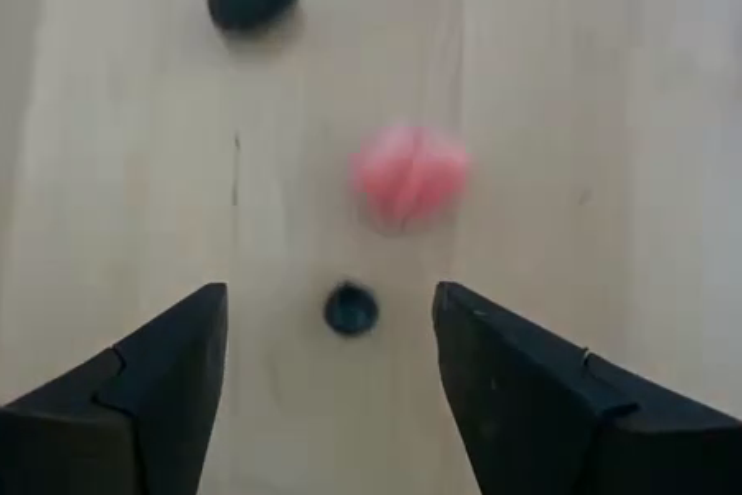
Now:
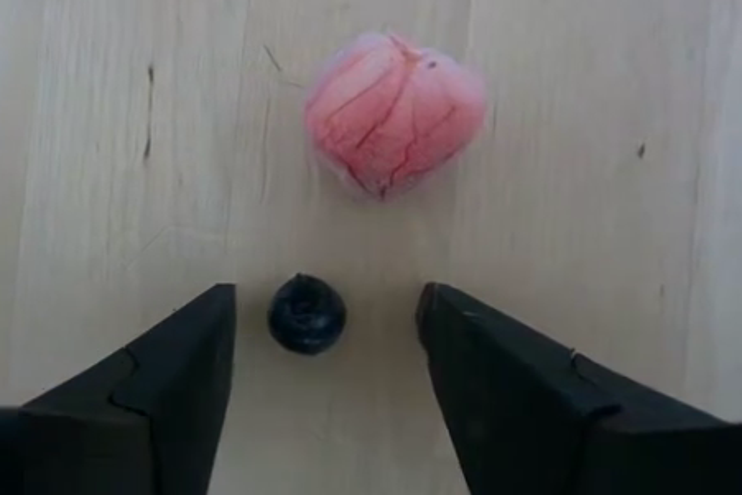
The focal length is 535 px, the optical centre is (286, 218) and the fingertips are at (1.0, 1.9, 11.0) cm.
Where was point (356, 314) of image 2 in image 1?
[387, 309]
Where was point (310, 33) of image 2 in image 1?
[349, 114]
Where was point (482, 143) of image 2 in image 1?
[472, 191]
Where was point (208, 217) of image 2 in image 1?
[281, 242]
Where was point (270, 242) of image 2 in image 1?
[325, 258]
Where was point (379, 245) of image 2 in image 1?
[402, 261]
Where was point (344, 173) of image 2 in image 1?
[378, 210]
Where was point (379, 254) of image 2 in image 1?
[402, 267]
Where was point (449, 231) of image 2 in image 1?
[451, 251]
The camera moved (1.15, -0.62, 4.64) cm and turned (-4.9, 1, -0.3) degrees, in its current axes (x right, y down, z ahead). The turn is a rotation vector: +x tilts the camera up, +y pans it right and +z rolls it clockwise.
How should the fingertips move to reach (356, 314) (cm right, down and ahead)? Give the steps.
In image 1: (387, 309)
Lens distortion: small
Corrected for the turn = (387, 309) rotated by (4.9, -1, 0.3) degrees = (376, 263)
Shift in y = 263 - 314 = -51 px
Pixels from centre = 263 - 218 = 45 px
Depth = (focal length * move down - pixels from centre * move ahead) / shift = (535 * (-0.62) - 45 * 4.64) / (-51) = (-331.7 - 208.8) / (-51) = -540.5 / (-51) = 10.6 cm
Right of the camera = (x - centre x) * depth / focal length = (356 - 286) * 10.6 / 535 = 1.4 cm
Down from the camera = (y - centre y) * depth / focal length = (314 - 218) * 10.6 / 535 = 1.9 cm
From the fingertips = (right, down, depth) - fingertips = (1.4, 1.9, 10.6) - (1.0, 1.9, 11.0) = (0.4, 0.0, -0.4) cm
Between the fingers? yes
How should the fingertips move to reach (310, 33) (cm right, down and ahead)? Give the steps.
In image 1: (349, 114)
Lens distortion: small
Corrected for the turn = (349, 114) rotated by (4.9, -1, 0.3) degrees = (341, 66)
Shift in y = 66 - 33 = 33 px
Pixels from centre = 66 - 218 = -152 px
Depth = (focal length * move down - pixels from centre * move ahead) / shift = (535 * (-0.62) - (-152) * 4.64) / 33 = (-331.7 - (-705.28)) / 33 = 373.58 / 33 = 11.3 cm
Right of the camera = (x - centre x) * depth / focal length = (310 - 286) * 11.3 / 535 = 0.5 cm
Down from the camera = (y - centre y) * depth / focal length = (33 - 218) * 11.3 / 535 = -3.9 cm
From the fingertips = (right, down, depth) - fingertips = (0.5, -3.9, 11.3) - (1.0, 1.9, 11.0) = (-0.5, -5.8, 0.3) cm
Between the fingers? no
